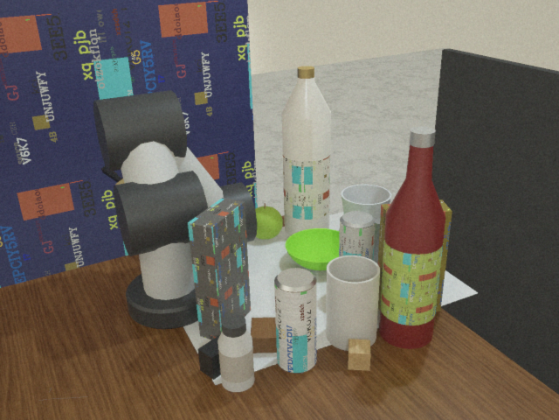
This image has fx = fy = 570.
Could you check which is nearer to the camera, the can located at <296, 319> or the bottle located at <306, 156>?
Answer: The can.
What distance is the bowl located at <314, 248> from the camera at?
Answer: 103.3 cm.
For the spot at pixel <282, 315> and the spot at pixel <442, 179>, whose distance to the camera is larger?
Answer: The spot at pixel <442, 179>.
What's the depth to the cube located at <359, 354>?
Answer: 74.1 cm.
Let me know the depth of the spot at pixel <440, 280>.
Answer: 83.8 cm.
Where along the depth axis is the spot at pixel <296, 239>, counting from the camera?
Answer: 102.5 cm.
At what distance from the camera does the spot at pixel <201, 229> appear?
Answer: 73.9 cm.
